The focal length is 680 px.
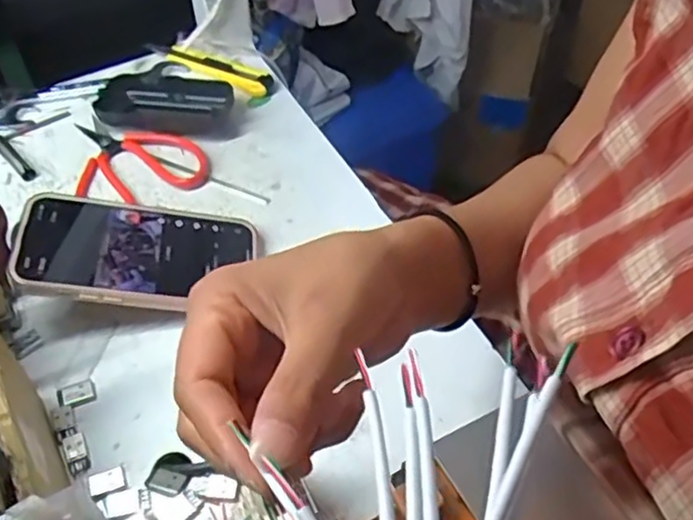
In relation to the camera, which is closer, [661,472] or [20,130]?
[661,472]

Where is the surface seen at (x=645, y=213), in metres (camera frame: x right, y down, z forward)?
(0.102, -0.016, 0.242)

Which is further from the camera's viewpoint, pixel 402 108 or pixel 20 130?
pixel 402 108

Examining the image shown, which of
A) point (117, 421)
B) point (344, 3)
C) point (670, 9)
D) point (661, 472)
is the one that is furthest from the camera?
point (344, 3)

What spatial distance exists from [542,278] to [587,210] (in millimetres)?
32

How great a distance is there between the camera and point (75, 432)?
0.38m

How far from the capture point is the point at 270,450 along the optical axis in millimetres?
197

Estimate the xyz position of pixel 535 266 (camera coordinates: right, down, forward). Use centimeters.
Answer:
(7.7, 0.3, 28.6)

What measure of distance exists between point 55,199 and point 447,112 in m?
0.86

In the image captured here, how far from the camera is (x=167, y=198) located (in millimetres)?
494

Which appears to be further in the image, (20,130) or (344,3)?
(344,3)

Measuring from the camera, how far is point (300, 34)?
1.05 meters

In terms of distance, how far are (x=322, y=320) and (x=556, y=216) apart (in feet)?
0.40

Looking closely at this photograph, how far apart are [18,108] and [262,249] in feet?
0.88

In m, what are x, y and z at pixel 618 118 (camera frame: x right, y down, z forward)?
(0.101, -0.053, 0.262)

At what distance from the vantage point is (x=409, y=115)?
3.784ft

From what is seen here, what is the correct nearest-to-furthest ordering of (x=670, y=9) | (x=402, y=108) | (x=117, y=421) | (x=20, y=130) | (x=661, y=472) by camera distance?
(x=661, y=472) < (x=670, y=9) < (x=117, y=421) < (x=20, y=130) < (x=402, y=108)

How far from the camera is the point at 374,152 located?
3.708 ft

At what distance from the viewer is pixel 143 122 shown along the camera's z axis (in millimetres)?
535

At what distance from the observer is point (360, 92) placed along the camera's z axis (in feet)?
3.69

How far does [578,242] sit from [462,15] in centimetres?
82.0

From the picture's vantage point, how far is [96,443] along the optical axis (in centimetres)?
37.2

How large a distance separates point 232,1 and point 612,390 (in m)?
0.48
